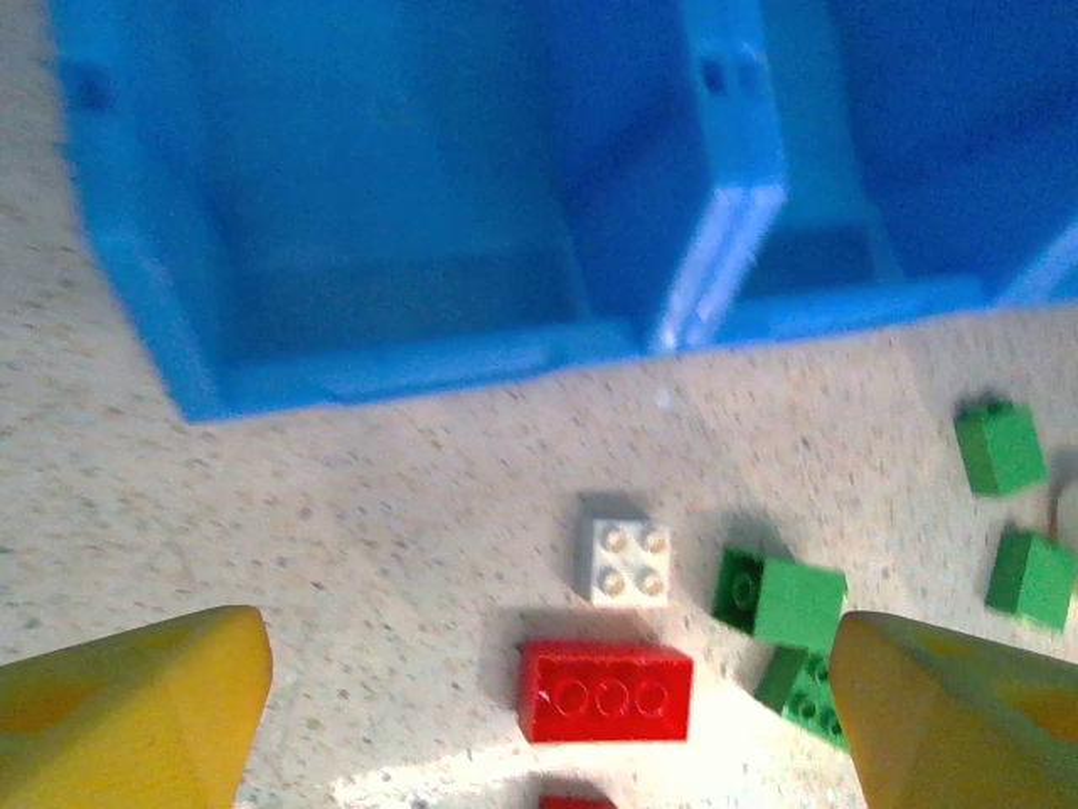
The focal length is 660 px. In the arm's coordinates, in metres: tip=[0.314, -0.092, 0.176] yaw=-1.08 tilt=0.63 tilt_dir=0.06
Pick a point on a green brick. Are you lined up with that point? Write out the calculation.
Green brick: pixel (784, 602)
Spot straight below the gripper: (423, 533)
Offset right in the picture ≈ 0.135 m
Offset up in the picture ≈ -0.027 m
Picture right, in the arm's axes = (cos(yaw), sin(yaw)) = (cos(-1.08), sin(-1.08)) = (0.471, -0.882)
Picture up, in the arm's axes = (-sin(yaw), cos(yaw)) = (0.882, 0.471)
Move = offset right × picture right + offset up × picture up = 0.135 × (0.471, -0.882) + (-0.027) × (0.882, 0.471) = (0.040, -0.132) m
Goal = tip + move = (0.314, -0.092) + (0.040, -0.132) = (0.354, -0.224) m
Length of the move = √(0.040² + (-0.132)²) = 0.138 m
Lined up (within 0.02 m)? 0.138 ≥ 0.02, so no
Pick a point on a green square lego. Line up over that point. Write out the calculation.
Green square lego: pixel (1031, 585)
Spot straight below the gripper: (423, 533)
Offset right in the picture ≈ 0.284 m
Offset up in the picture ≈ -0.031 m
Picture right, in the arm's axes = (cos(yaw), sin(yaw)) = (cos(-1.08), sin(-1.08)) = (0.471, -0.882)
Picture up, in the arm's axes = (-sin(yaw), cos(yaw)) = (0.882, 0.471)
Move = offset right × picture right + offset up × picture up = 0.284 × (0.471, -0.882) + (-0.031) × (0.882, 0.471) = (0.106, -0.265) m
Goal = tip + move = (0.314, -0.092) + (0.106, -0.265) = (0.420, -0.357) m
Length of the move = √(0.106² + (-0.265)²) = 0.285 m
Lined up before the move (within 0.02 m)? 0.285 ≥ 0.02, so no
